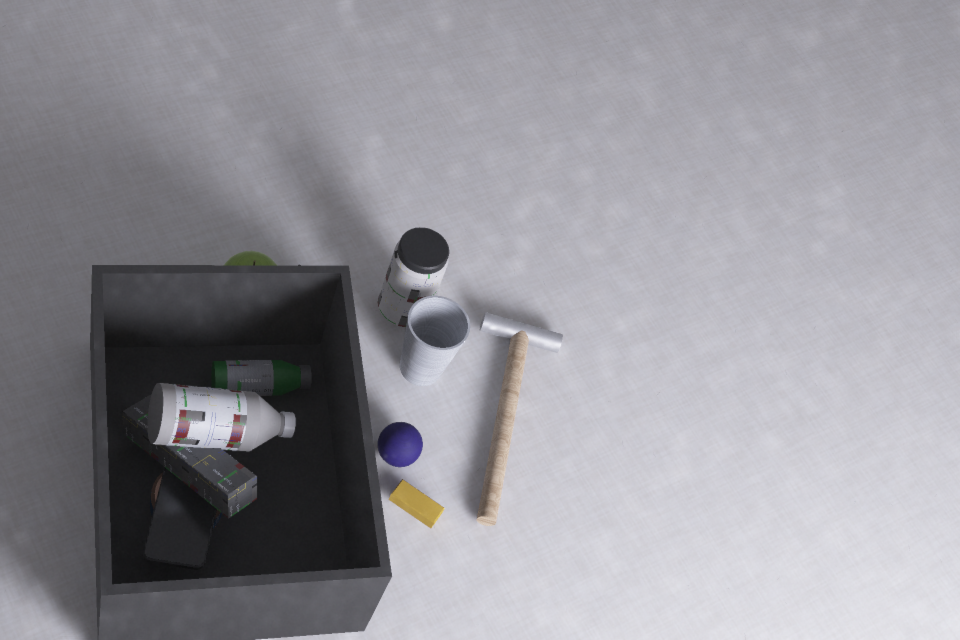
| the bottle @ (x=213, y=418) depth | 1.6 metres |
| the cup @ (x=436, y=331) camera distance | 1.8 metres |
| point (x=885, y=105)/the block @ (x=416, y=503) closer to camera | The block @ (x=416, y=503) |
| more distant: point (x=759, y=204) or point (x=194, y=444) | Point (x=759, y=204) |
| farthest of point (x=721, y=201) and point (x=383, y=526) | Point (x=721, y=201) |
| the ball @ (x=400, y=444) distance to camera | 1.7 metres |
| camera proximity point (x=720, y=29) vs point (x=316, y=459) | Point (x=316, y=459) |
